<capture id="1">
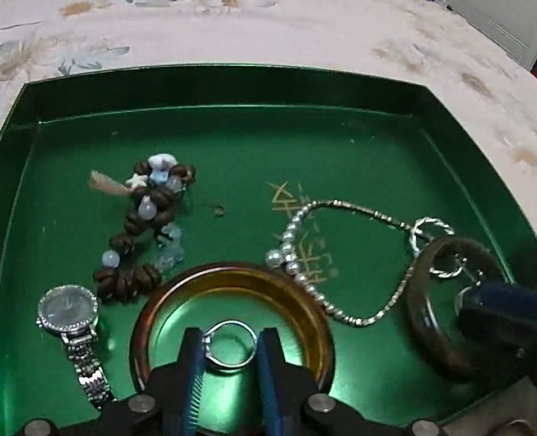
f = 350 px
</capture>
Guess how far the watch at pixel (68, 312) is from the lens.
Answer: about 0.105 m
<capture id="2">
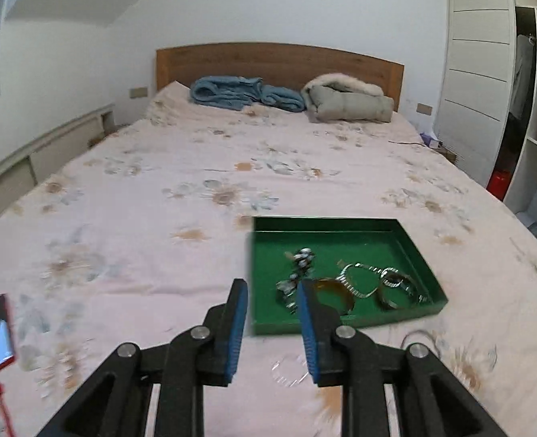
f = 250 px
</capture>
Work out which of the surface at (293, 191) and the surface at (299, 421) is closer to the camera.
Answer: the surface at (299, 421)
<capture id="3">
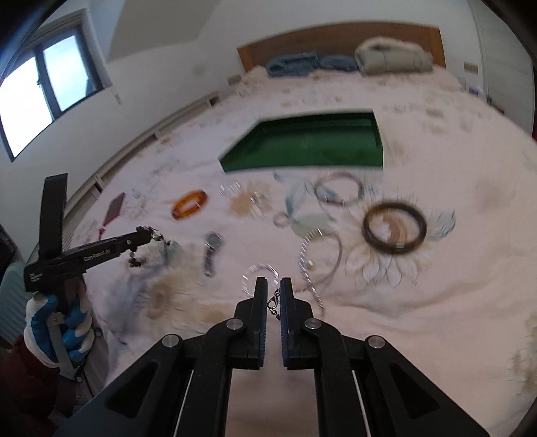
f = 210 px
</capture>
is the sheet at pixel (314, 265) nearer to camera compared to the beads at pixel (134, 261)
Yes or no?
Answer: yes
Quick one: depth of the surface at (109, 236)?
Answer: about 0.435 m
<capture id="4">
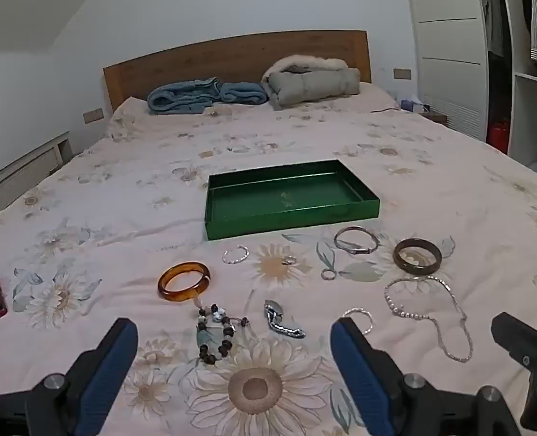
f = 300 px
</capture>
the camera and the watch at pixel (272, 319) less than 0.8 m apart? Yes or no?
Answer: yes
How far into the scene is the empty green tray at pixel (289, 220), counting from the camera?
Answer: about 0.482 m
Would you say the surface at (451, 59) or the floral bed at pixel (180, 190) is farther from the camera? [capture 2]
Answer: the surface at (451, 59)
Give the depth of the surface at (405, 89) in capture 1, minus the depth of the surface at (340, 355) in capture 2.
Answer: 0.180 m
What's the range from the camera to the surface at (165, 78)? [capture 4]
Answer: about 1.794 m
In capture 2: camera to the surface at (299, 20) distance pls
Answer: about 1.332 m
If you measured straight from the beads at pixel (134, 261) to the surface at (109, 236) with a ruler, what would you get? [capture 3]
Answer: about 0.274 m
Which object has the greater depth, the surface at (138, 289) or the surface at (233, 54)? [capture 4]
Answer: the surface at (233, 54)
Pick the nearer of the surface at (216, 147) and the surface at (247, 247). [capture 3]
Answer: the surface at (247, 247)
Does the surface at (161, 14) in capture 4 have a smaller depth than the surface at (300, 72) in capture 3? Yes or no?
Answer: no
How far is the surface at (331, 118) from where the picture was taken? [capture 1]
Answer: about 0.245 m
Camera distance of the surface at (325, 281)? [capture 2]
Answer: about 0.357 m
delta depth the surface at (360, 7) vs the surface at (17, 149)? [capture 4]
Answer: about 0.406 m
